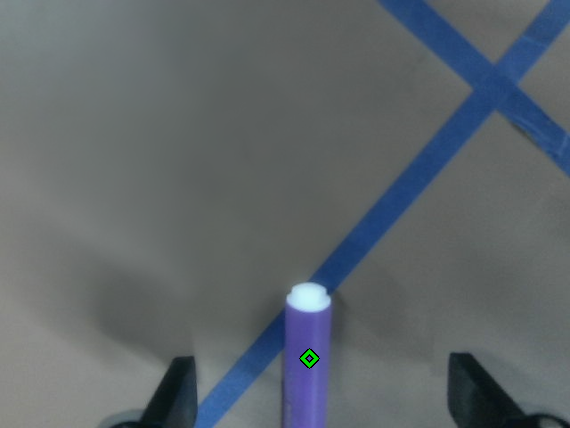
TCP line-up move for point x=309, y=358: 5 mm left, then 10 mm up
